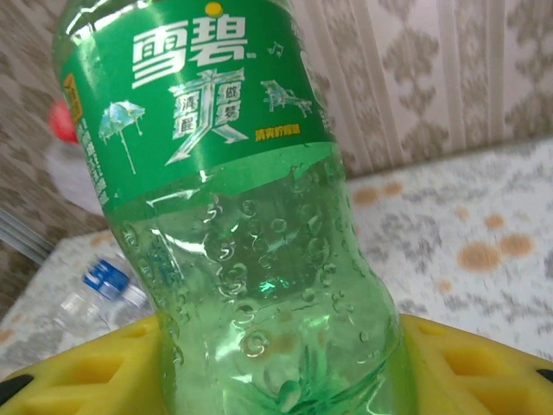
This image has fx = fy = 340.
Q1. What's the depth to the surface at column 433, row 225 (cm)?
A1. About 43.3 cm.

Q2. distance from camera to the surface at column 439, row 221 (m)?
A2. About 0.433 m.

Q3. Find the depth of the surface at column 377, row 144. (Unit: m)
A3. About 0.529 m.

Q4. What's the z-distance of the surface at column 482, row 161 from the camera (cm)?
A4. About 47.0 cm.

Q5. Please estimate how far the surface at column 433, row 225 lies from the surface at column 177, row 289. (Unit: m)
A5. About 0.427 m.

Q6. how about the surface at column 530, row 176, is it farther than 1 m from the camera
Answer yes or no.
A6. No.

